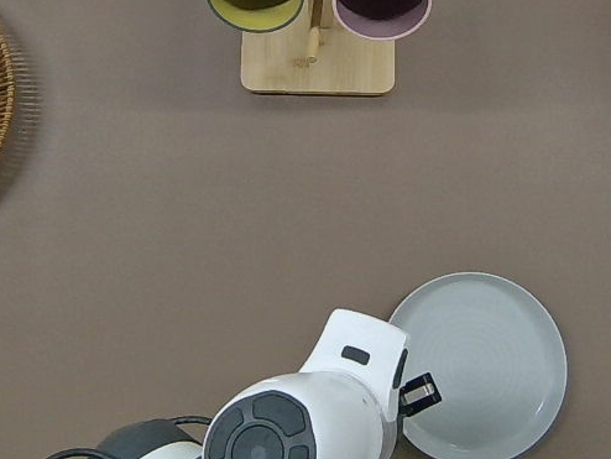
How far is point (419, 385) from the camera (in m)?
0.750
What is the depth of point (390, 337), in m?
0.647
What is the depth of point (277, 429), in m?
0.503
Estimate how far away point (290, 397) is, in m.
0.517
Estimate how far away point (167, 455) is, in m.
0.574
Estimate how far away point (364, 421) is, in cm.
59.2
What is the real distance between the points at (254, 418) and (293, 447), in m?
0.029
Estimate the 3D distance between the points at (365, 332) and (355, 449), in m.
0.118
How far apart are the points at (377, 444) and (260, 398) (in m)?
0.127
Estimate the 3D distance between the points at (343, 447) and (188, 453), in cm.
11.9
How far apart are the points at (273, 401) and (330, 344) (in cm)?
14.2
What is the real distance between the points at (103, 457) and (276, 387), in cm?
13.5
